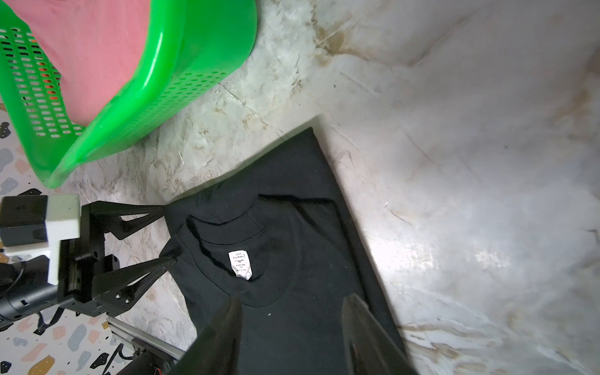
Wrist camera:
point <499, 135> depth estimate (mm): 118
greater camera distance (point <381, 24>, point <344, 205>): point <344, 205>
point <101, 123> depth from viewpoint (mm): 140
